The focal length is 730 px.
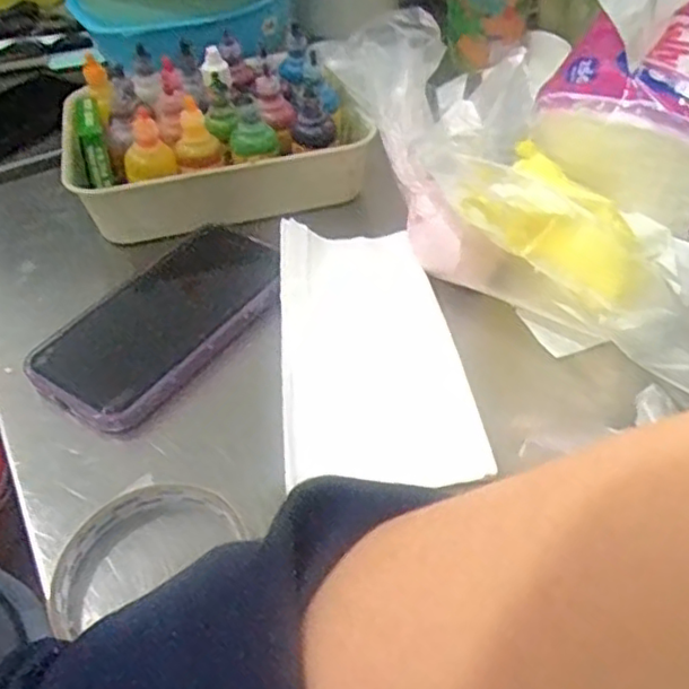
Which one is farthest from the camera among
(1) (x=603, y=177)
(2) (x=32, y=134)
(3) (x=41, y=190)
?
(2) (x=32, y=134)

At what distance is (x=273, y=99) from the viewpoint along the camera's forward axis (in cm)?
47.0

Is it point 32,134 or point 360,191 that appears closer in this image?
point 360,191

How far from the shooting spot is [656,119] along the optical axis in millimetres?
395

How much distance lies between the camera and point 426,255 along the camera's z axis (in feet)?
1.415

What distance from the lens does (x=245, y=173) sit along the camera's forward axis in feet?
1.476

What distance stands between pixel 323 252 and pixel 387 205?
0.098 metres

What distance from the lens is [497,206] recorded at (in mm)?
347

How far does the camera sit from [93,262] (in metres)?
0.497

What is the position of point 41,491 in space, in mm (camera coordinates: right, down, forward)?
(-147, 71, 351)

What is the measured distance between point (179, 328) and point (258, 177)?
0.349 ft

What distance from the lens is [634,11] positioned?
37.7cm

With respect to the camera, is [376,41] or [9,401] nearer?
[9,401]

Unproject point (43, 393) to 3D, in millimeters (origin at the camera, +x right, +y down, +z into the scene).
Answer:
(-157, 26, 378)

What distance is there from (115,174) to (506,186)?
0.856ft

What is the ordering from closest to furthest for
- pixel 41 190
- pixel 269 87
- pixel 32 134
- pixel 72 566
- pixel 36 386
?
pixel 72 566 < pixel 36 386 < pixel 269 87 < pixel 41 190 < pixel 32 134

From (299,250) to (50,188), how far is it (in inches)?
8.51

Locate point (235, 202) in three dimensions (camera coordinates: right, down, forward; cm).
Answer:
(-7.0, -9.1, 46.5)

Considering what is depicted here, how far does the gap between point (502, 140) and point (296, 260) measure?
14.3cm

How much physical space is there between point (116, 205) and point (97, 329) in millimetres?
83

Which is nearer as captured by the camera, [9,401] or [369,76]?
[9,401]

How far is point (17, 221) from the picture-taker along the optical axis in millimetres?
513

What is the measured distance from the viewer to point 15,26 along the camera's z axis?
2.190 ft
